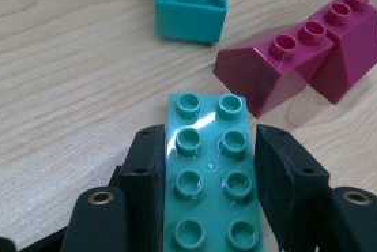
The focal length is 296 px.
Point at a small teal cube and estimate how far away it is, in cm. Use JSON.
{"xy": [189, 4], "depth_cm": 12.8}
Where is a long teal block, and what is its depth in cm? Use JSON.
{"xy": [210, 175], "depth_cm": 9.0}
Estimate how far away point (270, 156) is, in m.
0.08
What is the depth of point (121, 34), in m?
0.15
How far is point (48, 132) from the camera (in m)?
0.12
